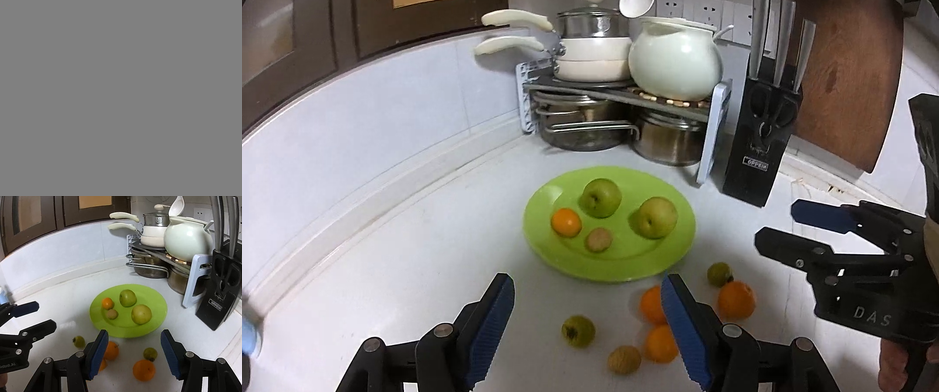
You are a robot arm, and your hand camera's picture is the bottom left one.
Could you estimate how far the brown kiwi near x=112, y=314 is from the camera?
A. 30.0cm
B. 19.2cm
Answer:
A
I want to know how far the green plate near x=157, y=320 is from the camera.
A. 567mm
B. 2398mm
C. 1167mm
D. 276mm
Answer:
D
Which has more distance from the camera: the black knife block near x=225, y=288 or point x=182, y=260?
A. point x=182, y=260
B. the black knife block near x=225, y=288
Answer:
A
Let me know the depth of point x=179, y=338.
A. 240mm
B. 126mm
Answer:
A
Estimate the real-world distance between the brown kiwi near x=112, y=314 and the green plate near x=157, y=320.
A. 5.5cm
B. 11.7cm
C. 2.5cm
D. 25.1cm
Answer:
B
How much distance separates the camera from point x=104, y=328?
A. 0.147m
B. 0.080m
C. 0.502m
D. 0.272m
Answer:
D
